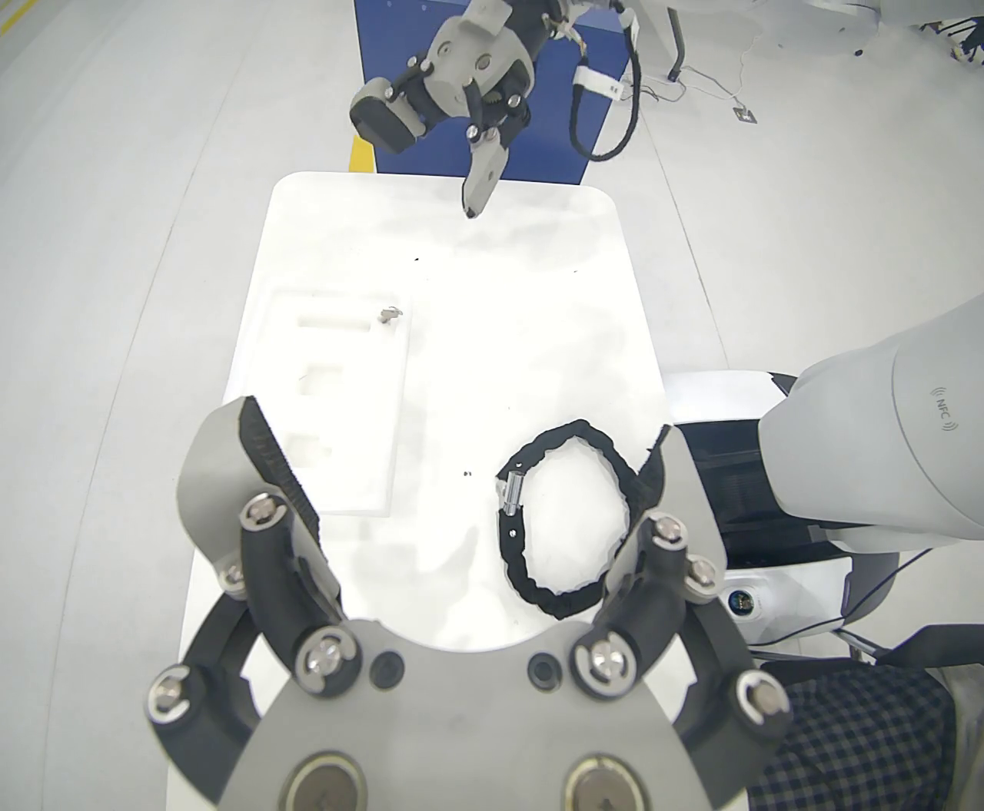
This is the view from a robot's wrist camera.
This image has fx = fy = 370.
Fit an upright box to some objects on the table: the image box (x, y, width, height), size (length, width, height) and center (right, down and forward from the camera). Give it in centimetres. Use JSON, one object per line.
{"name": "white foam tray", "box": [226, 286, 186, 230], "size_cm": [29.0, 20.5, 4.1], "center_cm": [-21.2, -1.8, 44.3]}

